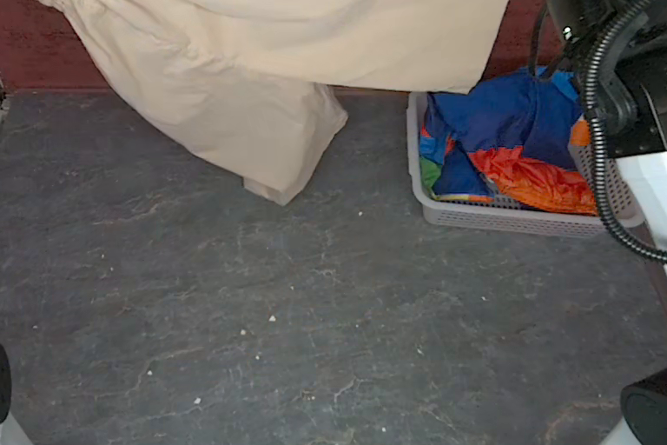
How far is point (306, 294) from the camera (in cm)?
96.7
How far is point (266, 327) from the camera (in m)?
0.94
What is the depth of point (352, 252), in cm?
102.1
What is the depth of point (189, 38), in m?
0.73
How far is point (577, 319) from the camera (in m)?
0.95
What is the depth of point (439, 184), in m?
1.07
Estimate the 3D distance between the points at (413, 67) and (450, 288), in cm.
43.0
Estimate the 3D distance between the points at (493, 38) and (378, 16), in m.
0.13
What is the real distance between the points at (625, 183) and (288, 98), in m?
0.44
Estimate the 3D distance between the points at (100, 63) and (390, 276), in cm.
55.6
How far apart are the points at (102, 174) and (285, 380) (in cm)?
48.1
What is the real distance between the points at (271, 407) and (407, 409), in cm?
18.6
